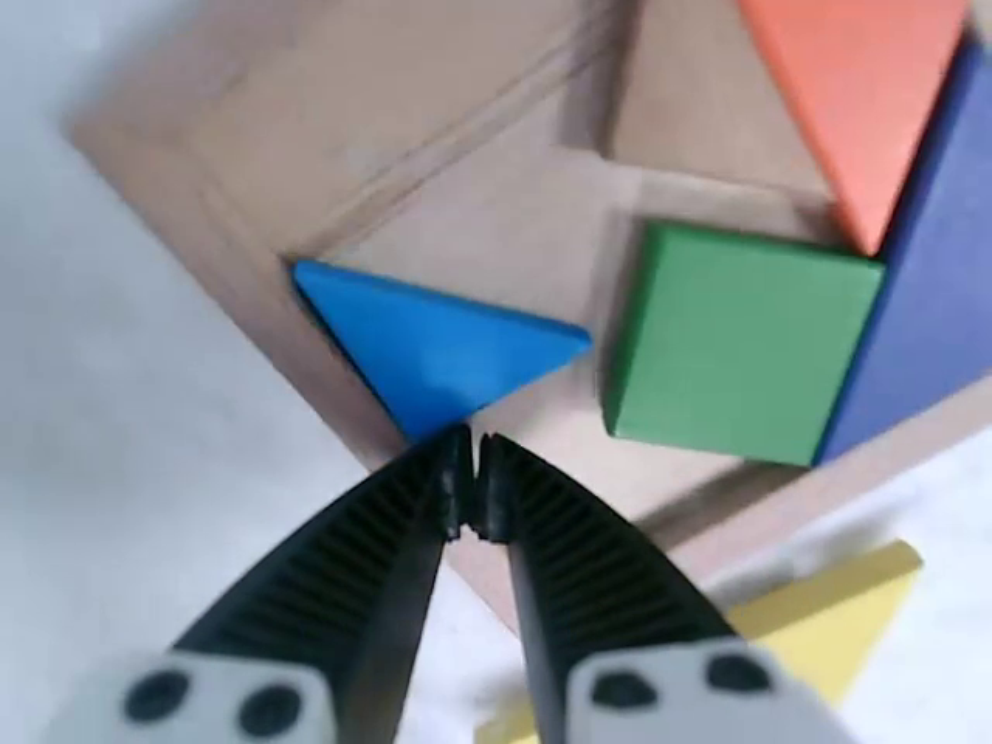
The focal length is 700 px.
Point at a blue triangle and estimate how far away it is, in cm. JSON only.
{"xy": [427, 349], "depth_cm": 12.4}
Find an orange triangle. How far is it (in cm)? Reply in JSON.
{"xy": [861, 93], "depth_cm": 10.4}
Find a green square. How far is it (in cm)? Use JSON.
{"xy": [737, 343], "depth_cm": 12.0}
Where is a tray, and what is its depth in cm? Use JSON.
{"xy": [234, 140], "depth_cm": 11.2}
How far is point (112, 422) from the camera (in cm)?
13.0
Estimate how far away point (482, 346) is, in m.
0.124
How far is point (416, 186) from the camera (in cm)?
11.5
